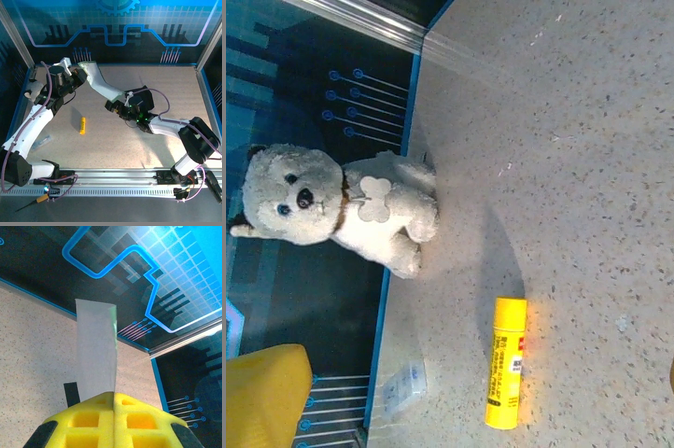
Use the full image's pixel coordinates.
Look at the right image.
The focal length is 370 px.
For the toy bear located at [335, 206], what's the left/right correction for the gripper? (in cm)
16.5 left
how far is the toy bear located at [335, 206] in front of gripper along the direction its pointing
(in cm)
29.7
